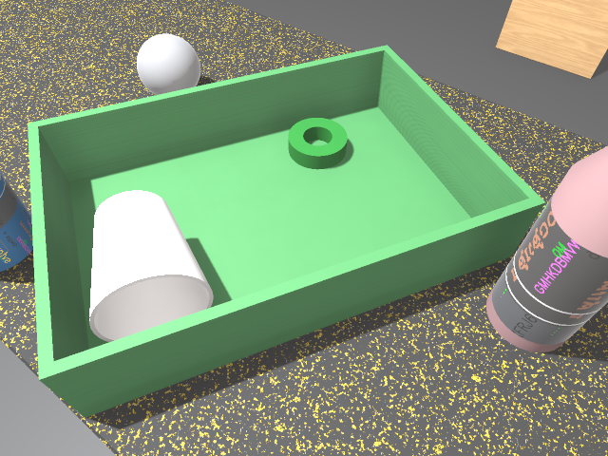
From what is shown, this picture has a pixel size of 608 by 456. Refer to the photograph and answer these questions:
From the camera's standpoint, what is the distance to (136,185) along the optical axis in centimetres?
46.8

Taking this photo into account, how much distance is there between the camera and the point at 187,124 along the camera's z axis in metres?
0.476

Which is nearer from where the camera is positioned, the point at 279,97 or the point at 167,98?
the point at 167,98

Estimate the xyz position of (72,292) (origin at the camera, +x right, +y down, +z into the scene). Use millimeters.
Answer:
(-185, 51, 359)

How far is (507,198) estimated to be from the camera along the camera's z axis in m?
0.387

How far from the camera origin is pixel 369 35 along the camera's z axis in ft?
6.359

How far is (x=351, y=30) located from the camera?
6.438 feet

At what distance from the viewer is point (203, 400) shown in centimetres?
33.4

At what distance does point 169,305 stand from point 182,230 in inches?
3.37

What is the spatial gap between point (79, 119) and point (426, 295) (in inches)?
14.13

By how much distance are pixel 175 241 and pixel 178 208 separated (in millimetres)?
120

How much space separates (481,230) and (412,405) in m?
0.143

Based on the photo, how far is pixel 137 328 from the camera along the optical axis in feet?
1.167

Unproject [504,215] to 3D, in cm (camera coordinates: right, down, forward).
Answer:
(15.7, -1.0, 35.2)

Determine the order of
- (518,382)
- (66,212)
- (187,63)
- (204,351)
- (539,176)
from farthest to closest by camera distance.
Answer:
1. (187,63)
2. (539,176)
3. (66,212)
4. (518,382)
5. (204,351)

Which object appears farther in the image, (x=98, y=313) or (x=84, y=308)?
(x=84, y=308)

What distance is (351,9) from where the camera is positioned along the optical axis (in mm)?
2089

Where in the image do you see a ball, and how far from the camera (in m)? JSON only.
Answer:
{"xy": [167, 64], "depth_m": 0.511}
